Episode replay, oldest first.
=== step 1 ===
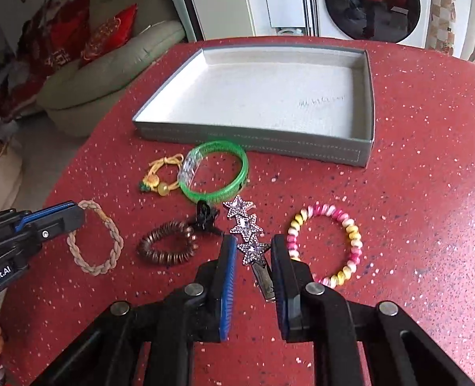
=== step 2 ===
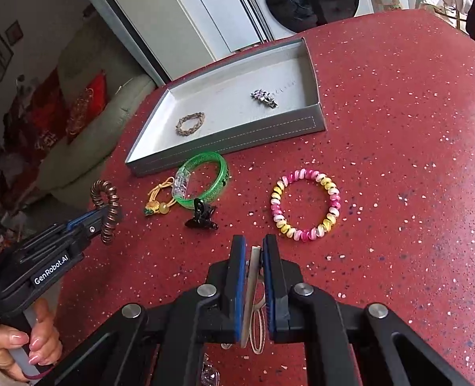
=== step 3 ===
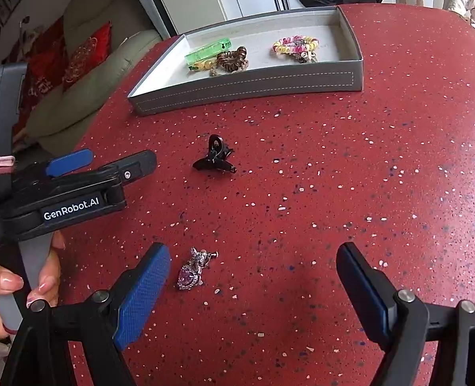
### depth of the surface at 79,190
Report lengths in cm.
11.8

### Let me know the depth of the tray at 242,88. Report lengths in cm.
24.5

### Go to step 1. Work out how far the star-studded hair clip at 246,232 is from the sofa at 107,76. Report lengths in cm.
111.4

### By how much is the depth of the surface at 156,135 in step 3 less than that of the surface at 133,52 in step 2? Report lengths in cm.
73.3

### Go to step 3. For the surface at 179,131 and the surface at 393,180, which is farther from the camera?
surface at 179,131

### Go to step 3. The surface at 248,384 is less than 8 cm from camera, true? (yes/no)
no

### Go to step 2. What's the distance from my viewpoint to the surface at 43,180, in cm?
126.5

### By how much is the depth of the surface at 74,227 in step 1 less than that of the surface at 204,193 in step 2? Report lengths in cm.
10.2

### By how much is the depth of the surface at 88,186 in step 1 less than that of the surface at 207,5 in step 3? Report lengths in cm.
52.9

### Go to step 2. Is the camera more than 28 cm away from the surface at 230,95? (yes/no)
yes

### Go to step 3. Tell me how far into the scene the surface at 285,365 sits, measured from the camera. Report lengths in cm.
11.6

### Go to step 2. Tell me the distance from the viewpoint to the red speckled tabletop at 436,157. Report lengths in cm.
16.7

